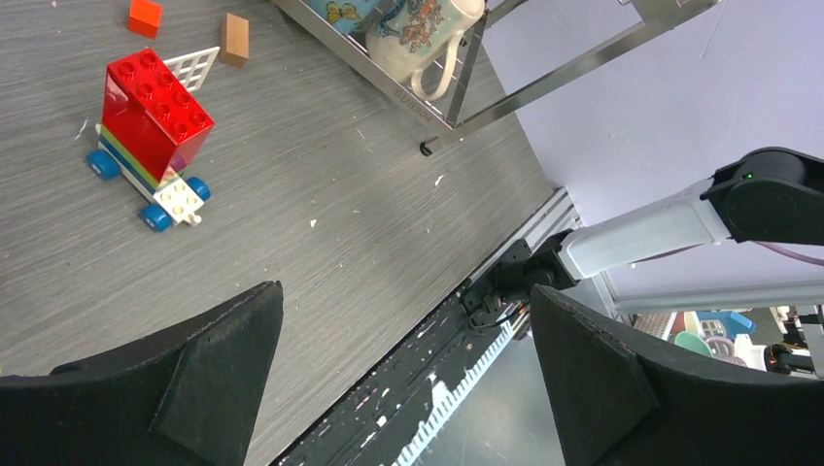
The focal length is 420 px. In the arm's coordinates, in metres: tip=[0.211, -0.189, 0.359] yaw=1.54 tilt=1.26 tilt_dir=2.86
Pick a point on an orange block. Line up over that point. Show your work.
Orange block: pixel (150, 26)
Going straight down, the gripper lands at: (196, 335)
Offset right in the image ≈ -0.091 m
Offset up in the image ≈ 0.302 m
Image right, in the arm's axes = (cos(yaw), sin(yaw)) = (cos(1.54), sin(1.54)) = (0.031, 1.000)
Image up, in the arm's axes = (-sin(yaw), cos(yaw)) = (-1.000, 0.031)
Move = offset right × image right + offset up × image up = -0.091 × (0.031, 1.000) + 0.302 × (-1.000, 0.031) = (-0.305, -0.082) m
Goal = tip + move = (0.211, -0.189) + (-0.305, -0.082) = (-0.094, -0.271) m
Length of the move = √((-0.305)² + (-0.082)²) = 0.316 m
Lined up before moving (within 0.02 m)? 0.316 ≥ 0.02, so no
